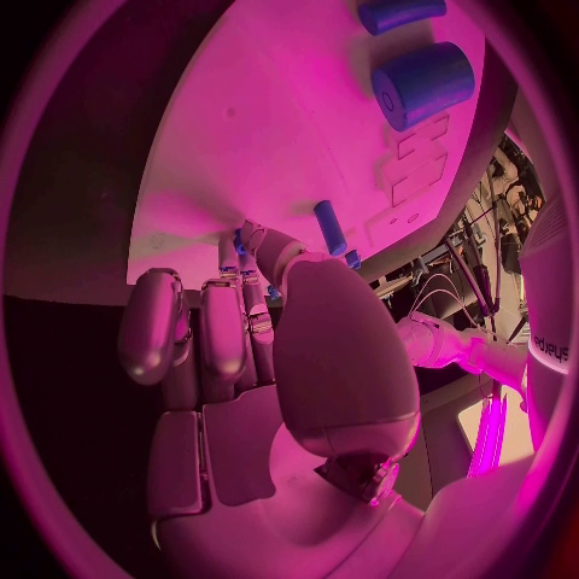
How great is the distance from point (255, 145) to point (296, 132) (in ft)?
0.088

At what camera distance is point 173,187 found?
3.33 inches

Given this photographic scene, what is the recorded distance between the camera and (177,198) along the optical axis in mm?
93

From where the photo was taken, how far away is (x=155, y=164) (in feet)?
0.217

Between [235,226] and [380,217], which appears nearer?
[235,226]

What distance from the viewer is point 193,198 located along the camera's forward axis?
3.91 inches

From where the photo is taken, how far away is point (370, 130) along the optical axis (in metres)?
0.089

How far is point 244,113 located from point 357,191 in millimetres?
128

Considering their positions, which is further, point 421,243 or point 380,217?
point 421,243

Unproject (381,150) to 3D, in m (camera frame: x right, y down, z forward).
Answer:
(0.083, -0.096, 0.105)

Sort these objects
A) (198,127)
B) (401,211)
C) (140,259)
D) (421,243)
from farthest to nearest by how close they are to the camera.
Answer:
(421,243)
(401,211)
(140,259)
(198,127)

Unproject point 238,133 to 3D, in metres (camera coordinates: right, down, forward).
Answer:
(-0.027, -0.071, 0.074)

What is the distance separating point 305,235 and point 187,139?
0.151 metres

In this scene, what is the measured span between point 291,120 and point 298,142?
0.052 ft

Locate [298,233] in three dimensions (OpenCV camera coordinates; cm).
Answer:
(1.5, -5.2, 18.3)

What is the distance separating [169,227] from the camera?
4.33 inches

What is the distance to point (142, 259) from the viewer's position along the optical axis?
0.125 m

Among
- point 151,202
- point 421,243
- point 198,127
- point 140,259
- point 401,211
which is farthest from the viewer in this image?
point 421,243

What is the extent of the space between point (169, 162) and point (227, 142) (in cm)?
3.6

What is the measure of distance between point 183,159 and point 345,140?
11.0 centimetres

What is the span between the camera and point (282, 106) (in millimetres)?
68

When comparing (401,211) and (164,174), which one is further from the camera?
(401,211)

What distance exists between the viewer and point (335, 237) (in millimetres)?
122
